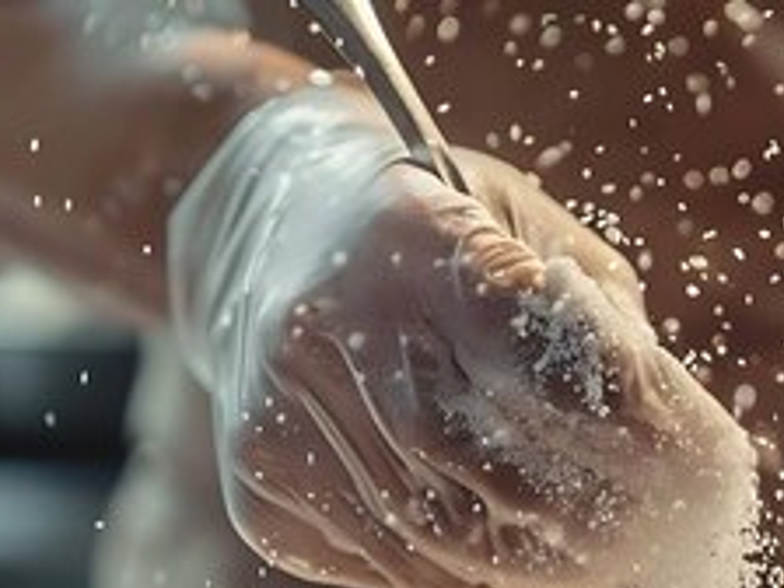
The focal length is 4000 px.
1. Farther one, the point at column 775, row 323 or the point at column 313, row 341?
The point at column 775, row 323
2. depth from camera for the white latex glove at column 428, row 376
About 30.7 inches
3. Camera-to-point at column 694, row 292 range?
About 36.7 inches
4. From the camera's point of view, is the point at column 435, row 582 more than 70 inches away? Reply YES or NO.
NO
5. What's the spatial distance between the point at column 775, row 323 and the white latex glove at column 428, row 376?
About 8.8 inches
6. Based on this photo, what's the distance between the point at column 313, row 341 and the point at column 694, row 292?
About 6.4 inches
